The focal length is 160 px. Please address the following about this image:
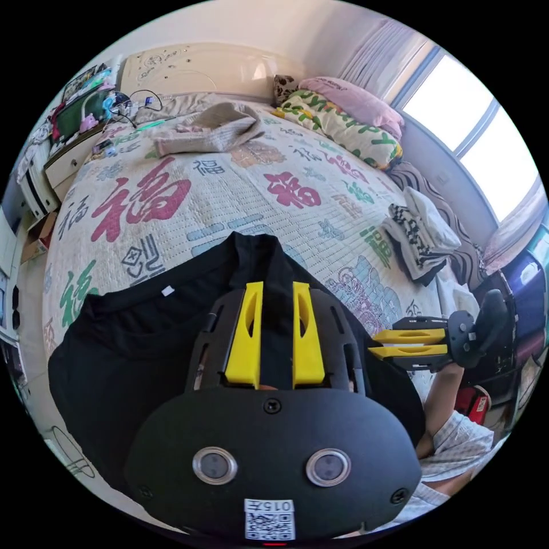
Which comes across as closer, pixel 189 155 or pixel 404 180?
pixel 189 155

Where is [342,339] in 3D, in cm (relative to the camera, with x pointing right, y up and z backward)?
(3.3, -3.1, -7.5)

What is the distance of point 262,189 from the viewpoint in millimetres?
292

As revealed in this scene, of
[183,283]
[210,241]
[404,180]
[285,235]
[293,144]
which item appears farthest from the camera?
[404,180]

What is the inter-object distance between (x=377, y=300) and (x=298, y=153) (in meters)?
0.501

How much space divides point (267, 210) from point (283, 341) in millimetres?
216

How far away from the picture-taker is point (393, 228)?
0.342 m

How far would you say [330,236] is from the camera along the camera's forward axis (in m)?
0.289

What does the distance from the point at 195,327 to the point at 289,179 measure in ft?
1.181

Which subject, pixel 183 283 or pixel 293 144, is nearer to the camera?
pixel 183 283

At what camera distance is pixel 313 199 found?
32.6 cm

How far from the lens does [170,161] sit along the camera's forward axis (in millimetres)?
255

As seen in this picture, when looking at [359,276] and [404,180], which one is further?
[404,180]

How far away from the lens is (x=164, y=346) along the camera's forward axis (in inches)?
5.36

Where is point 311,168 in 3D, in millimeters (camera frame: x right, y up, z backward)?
(102, 329, -400)

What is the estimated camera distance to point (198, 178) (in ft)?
0.824

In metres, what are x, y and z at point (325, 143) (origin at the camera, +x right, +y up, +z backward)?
(0.246, 0.693, -0.618)

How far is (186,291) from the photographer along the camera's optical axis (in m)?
0.167

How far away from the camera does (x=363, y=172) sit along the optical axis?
0.575 m

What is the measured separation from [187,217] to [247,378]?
239 millimetres

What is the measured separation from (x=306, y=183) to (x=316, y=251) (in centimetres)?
21.1

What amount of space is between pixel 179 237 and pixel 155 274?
6.2 centimetres

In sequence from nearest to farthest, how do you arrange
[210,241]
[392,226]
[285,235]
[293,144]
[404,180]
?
1. [210,241]
2. [285,235]
3. [392,226]
4. [293,144]
5. [404,180]
